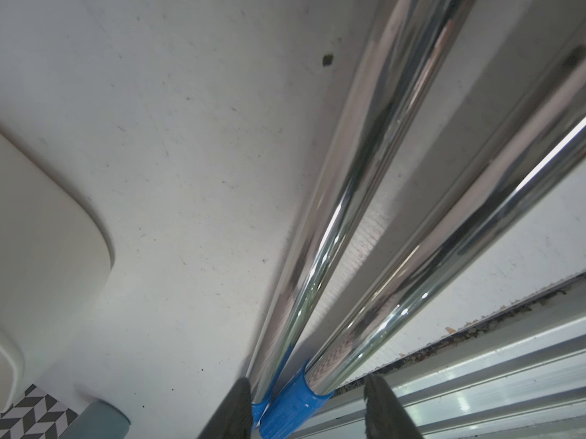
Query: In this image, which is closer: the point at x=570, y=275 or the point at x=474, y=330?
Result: The point at x=570, y=275 is in front.
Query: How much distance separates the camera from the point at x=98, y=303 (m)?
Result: I'd say 0.235 meters.
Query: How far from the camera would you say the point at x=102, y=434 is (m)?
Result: It's roughly 0.364 meters from the lens.
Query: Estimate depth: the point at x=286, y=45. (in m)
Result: Roughly 0.095 meters from the viewpoint.
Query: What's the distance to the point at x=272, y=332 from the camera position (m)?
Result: It's 0.154 meters away.
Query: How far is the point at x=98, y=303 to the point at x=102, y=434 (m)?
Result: The distance is about 0.266 meters.
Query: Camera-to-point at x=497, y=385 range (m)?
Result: Roughly 0.139 meters.
